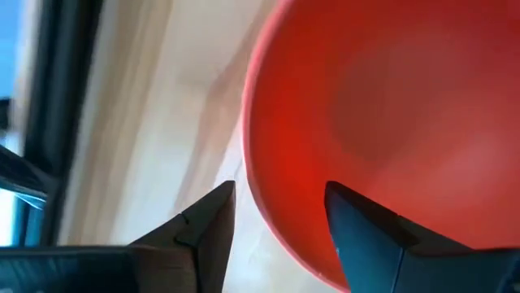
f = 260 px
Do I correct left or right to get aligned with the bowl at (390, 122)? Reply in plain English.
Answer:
The lateral correction needed for the bowl at (390, 122) is to the right.
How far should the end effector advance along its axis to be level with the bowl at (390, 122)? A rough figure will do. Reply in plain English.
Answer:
Projected onto the approach axis, the distance from the fingertips to the bowl at (390, 122) comes to 5 cm.
